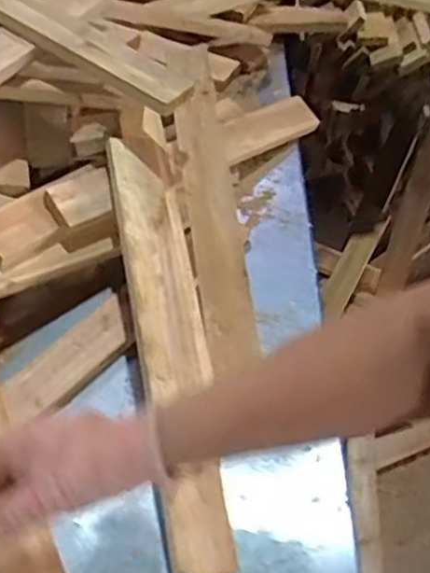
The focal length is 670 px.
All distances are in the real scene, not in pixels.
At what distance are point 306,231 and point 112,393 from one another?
36.9cm

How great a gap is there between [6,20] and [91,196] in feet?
0.886

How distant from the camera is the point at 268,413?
0.451 metres

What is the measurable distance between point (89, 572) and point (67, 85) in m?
0.605

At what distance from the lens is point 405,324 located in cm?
42.2

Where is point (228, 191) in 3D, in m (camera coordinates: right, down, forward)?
(0.018, -0.134, 0.955)

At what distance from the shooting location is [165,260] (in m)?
0.804

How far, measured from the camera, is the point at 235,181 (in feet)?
3.294

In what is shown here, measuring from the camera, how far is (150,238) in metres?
0.801

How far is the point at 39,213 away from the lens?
83.0cm

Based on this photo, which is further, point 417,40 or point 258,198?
point 417,40

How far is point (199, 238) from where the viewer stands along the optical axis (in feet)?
2.752

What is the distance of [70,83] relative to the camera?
895mm

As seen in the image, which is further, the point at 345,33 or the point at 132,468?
the point at 345,33

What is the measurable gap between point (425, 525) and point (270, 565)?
3.116ft

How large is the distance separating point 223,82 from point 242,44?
30.1 centimetres

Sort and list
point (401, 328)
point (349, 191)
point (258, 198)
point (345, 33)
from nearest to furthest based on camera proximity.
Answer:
point (401, 328)
point (258, 198)
point (345, 33)
point (349, 191)

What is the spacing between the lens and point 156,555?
65.9cm

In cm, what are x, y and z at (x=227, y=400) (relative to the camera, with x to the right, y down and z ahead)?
(0.8, 7.6, 44.8)

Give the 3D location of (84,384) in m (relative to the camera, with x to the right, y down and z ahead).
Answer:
(-0.152, 0.113, 0.779)

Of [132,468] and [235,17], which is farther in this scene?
[235,17]

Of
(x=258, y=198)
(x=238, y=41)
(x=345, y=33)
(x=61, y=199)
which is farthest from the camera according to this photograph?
(x=345, y=33)

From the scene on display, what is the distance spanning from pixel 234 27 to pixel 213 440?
96.5 cm
